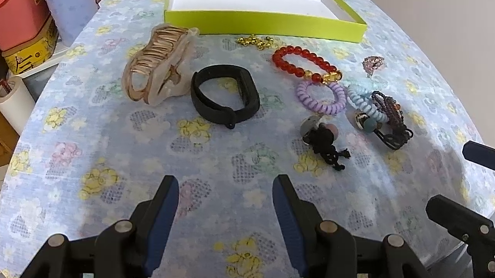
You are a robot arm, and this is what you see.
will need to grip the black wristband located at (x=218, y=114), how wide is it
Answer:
5.4 centimetres.
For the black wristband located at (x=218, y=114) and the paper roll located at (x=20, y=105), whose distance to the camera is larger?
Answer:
The paper roll.
